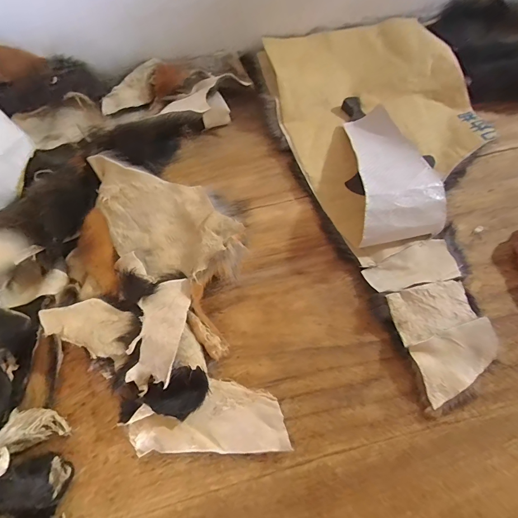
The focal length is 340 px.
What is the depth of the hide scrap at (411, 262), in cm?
39.8
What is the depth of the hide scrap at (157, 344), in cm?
34.9
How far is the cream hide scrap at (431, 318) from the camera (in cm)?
37.0
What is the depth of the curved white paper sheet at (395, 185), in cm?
42.9
